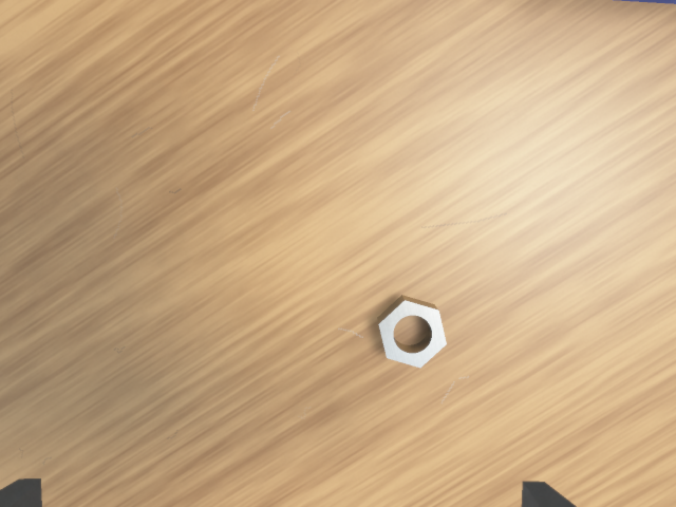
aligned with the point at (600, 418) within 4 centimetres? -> no
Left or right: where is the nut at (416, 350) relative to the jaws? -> right
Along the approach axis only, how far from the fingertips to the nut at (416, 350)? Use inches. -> approximately 3.2 inches
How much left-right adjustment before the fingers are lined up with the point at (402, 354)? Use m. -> 0.031 metres right
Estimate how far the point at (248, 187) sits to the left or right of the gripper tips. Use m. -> 0.018 metres left
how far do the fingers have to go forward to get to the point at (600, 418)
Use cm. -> approximately 8.8 centimetres
